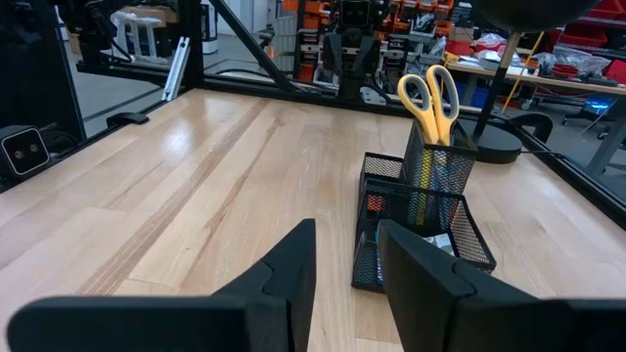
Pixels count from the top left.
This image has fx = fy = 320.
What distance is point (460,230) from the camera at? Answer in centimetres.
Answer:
Looks like 31.0 cm.
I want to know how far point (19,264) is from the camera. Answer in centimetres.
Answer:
The camera is 25.2 cm from point (19,264).
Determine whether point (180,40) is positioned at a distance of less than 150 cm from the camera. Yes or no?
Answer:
Yes.
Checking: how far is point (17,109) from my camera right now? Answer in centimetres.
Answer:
That's 48.9 cm.
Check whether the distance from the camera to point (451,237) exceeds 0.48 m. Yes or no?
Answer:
No.
